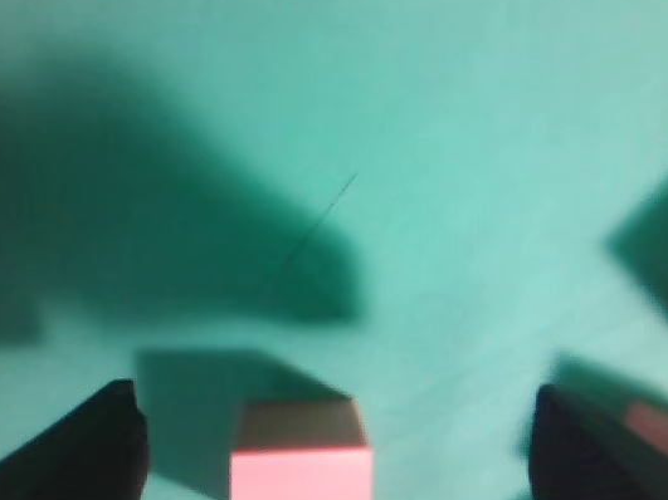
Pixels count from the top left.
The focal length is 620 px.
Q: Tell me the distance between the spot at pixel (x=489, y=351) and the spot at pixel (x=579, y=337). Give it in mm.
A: approx 25 millimeters
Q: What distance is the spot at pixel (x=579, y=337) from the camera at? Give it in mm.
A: Somewhere near 167 millimeters.
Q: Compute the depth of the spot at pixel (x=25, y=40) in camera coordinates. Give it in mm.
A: Roughly 147 millimeters from the viewpoint.
